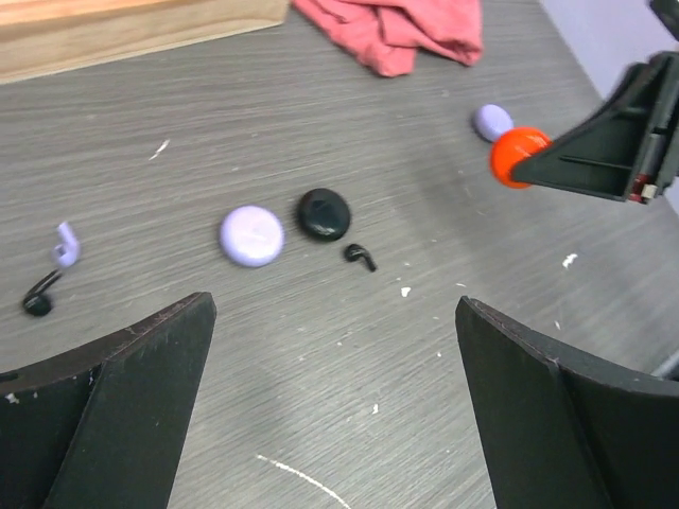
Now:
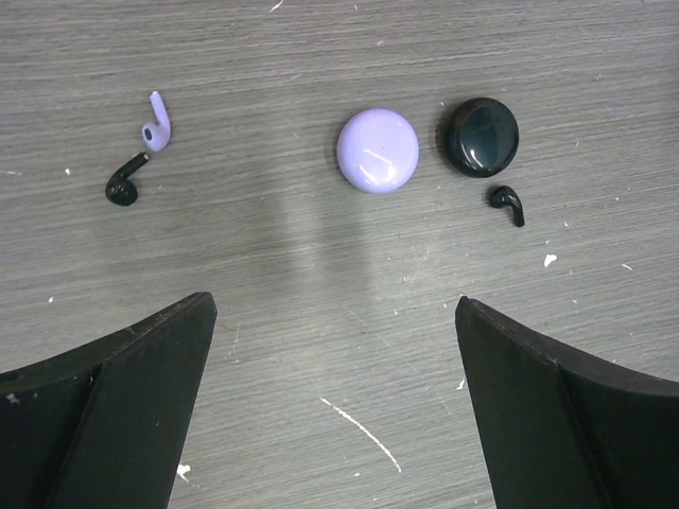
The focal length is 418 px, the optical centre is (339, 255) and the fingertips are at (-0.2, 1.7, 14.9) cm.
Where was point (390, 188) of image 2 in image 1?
[269, 259]
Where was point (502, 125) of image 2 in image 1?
[336, 202]
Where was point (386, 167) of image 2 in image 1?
[261, 243]
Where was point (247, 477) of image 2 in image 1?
out of view
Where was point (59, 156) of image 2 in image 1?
out of view
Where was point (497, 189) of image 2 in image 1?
[348, 247]
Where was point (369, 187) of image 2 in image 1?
[252, 260]
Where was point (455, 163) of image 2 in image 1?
[312, 236]
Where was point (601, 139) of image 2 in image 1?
[406, 205]
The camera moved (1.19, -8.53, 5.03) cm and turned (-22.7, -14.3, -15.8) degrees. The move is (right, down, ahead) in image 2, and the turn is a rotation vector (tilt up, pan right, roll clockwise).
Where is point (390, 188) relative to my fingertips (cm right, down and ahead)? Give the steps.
Same point in image 1: (269, 259)
Lens distortion: small
With the camera's turn undone = (269, 259) rotated by (22.7, 14.3, 15.8) degrees = (399, 81)
Disparity in y = 81 - 188 = -107 px
Pixels from centre = 81 - 255 = -174 px
Depth = (focal length * move down - pixels from centre * move ahead) / disparity = (418 * (-8.53) - (-174) * 5.03) / (-107) = (-3565.54 - (-875.22)) / (-107) = -2690.32 / (-107) = 25.1 cm
Right of the camera = (x - centre x) * depth / focal length = (390 - 339) * 25.1 / 418 = 3.1 cm
Down from the camera = (y - centre y) * depth / focal length = (188 - 255) * 25.1 / 418 = -4.0 cm
From the fingertips = (right, down, depth) - fingertips = (3.1, -4.0, 25.1) - (-0.2, 1.7, 14.9) = (3.3, -5.7, 10.2) cm
Would the fingertips close on that exact spot? no
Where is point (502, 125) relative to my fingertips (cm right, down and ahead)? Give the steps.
Same point in image 1: (336, 202)
Lens distortion: small
With the camera's turn undone = (336, 202) rotated by (22.7, 14.3, 15.8) degrees = (493, 28)
Disparity in y = 28 - 125 = -97 px
Pixels from centre = 28 - 255 = -227 px
Depth = (focal length * move down - pixels from centre * move ahead) / disparity = (418 * (-8.53) - (-227) * 5.03) / (-97) = (-3565.54 - (-1141.81)) / (-97) = -2423.73 / (-97) = 25.0 cm
Right of the camera = (x - centre x) * depth / focal length = (502 - 339) * 25.0 / 418 = 9.7 cm
Down from the camera = (y - centre y) * depth / focal length = (125 - 255) * 25.0 / 418 = -7.8 cm
From the fingertips = (right, down, depth) - fingertips = (9.7, -7.8, 25.0) - (-0.2, 1.7, 14.9) = (9.9, -9.5, 10.1) cm
Would the fingertips close on that exact spot? no
